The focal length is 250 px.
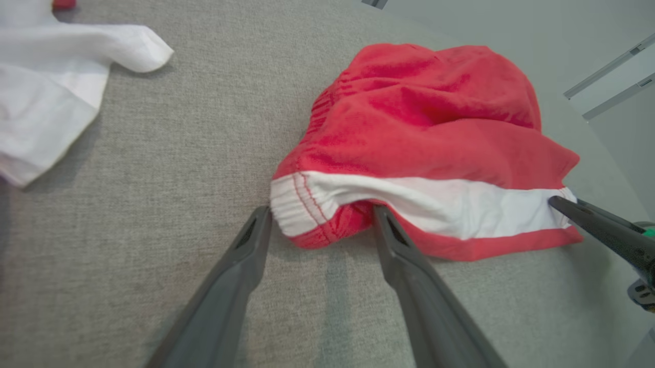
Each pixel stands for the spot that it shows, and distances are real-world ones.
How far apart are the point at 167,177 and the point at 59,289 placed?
5.7cm

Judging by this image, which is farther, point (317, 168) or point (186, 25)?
point (186, 25)

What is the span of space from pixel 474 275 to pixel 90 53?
0.852 feet

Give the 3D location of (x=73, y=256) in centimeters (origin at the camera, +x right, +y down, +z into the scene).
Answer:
(-9.6, 2.3, 9.0)

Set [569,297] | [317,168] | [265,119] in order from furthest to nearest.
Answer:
[569,297] → [265,119] → [317,168]

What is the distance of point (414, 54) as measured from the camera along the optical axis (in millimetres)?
157

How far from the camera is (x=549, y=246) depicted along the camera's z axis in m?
0.224

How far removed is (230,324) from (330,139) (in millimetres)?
72

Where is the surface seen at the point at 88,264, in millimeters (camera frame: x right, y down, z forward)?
(-91, 26, 91)

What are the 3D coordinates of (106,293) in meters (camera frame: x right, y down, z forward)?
(-0.083, 0.037, 0.091)

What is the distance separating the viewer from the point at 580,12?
689 millimetres

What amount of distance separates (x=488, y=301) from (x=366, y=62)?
18.1cm

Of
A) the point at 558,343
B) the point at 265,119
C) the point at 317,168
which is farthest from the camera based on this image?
the point at 558,343

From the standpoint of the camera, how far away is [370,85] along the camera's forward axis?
0.448 feet

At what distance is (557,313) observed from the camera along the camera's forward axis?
0.681ft

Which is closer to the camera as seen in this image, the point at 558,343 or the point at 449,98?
the point at 449,98

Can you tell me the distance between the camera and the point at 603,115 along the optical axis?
30.89 inches

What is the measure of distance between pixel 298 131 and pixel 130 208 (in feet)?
0.318

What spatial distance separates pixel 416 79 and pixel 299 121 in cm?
7.8

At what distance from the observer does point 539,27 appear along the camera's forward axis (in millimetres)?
720

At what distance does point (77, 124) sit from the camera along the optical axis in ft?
0.321

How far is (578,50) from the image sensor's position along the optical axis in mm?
823

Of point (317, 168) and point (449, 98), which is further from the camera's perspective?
point (449, 98)
